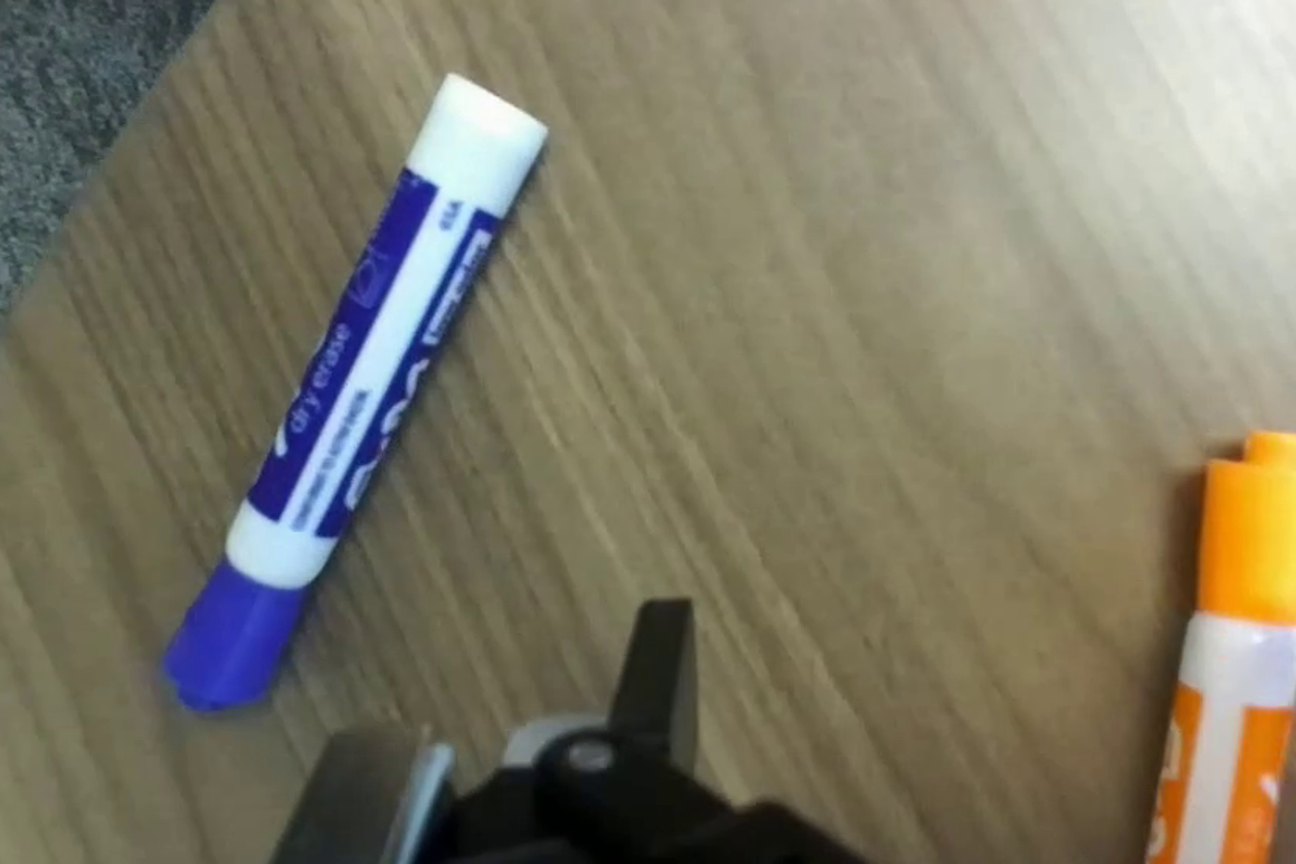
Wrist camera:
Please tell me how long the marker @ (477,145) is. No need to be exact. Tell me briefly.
It measures roughly 119 mm.
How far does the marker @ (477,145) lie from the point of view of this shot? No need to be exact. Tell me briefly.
Maybe 189 mm.
